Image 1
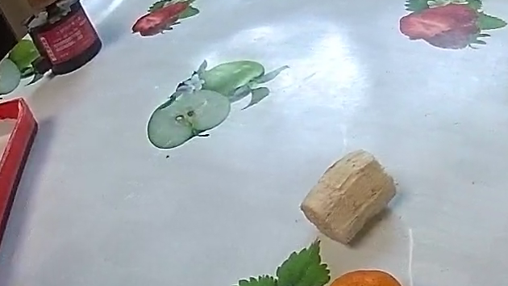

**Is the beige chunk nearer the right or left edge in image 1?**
right

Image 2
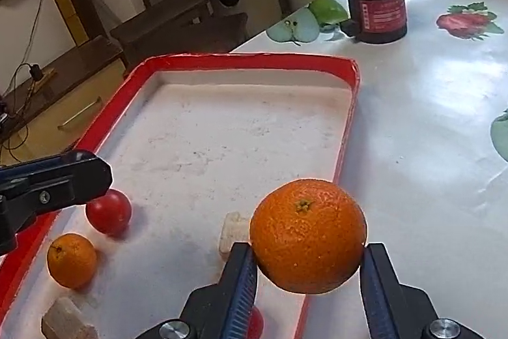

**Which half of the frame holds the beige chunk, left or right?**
left

